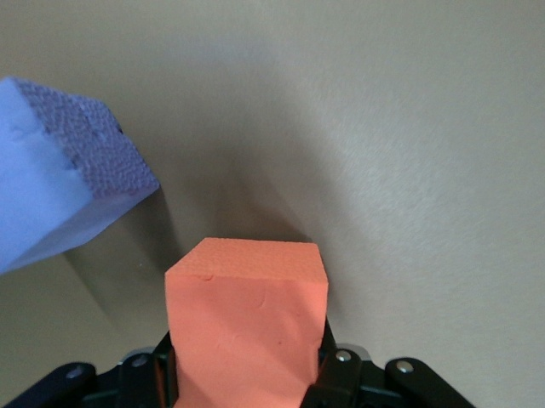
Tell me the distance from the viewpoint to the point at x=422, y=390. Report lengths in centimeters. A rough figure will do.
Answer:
9
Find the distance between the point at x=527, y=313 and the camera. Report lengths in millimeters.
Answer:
170
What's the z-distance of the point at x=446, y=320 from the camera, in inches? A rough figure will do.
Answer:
7
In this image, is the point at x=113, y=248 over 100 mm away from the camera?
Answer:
Yes
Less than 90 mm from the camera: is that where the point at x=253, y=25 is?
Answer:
No
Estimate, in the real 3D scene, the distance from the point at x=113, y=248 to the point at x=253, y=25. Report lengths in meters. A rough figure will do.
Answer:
0.14
